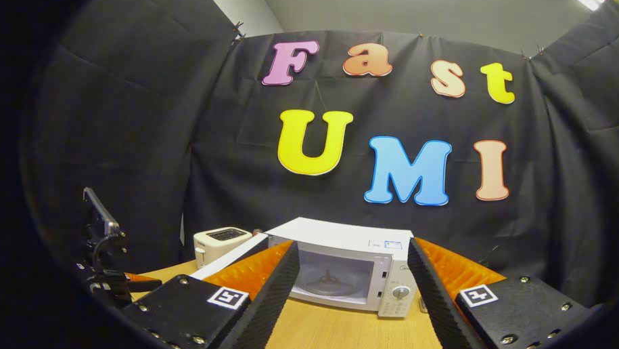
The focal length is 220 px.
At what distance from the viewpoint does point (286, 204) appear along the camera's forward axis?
35.57 inches

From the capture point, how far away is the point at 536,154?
58.9 centimetres

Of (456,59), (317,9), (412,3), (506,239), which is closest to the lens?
(506,239)

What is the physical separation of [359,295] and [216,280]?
0.567 metres

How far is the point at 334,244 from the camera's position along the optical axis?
52.0 cm

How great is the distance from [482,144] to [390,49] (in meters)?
0.695

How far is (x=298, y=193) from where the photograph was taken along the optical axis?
2.935 ft

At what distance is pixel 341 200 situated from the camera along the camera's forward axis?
85.4 cm

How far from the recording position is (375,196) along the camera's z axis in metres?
0.825

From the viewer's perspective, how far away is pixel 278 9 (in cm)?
182.4

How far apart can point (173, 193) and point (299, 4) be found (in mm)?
2362

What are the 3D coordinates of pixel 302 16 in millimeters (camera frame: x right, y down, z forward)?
(-207, -2029, 1898)

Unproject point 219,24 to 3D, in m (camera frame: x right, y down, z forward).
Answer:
(-0.597, -0.938, 0.907)

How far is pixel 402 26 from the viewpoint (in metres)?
1.723

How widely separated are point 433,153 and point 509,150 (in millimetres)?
400

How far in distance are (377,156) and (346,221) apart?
31.8 cm

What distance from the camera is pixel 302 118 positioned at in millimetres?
916

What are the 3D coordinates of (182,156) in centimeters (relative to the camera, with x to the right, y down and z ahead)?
(-66.6, -8.4, 99.4)

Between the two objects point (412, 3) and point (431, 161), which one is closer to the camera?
point (431, 161)

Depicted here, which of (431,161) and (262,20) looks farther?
(262,20)

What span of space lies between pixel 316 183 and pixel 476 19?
2415mm

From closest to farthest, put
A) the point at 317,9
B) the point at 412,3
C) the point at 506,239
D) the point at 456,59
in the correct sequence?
the point at 506,239 < the point at 456,59 < the point at 412,3 < the point at 317,9

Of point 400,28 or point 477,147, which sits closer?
point 477,147
